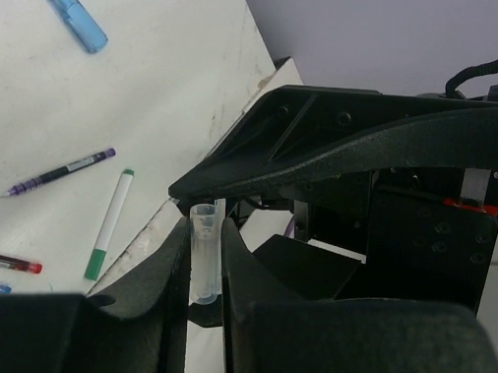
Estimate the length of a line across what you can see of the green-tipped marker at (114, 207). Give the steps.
Real size ≈ 12.3 cm
Endpoints: (89, 279), (129, 169)
Apparent size = √((129 − 89)² + (279 − 169)²) = 117 px
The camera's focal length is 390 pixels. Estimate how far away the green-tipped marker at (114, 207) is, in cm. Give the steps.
Depth = focal length × real size / apparent size = 390 × 12.3 / 117 = 41.0 cm
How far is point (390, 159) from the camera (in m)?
0.140
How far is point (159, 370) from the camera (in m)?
0.071
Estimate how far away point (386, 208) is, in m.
0.174
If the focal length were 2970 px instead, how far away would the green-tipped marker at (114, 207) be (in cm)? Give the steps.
Depth = focal length × real size / apparent size = 2970 × 12.3 / 117 = 312.2 cm
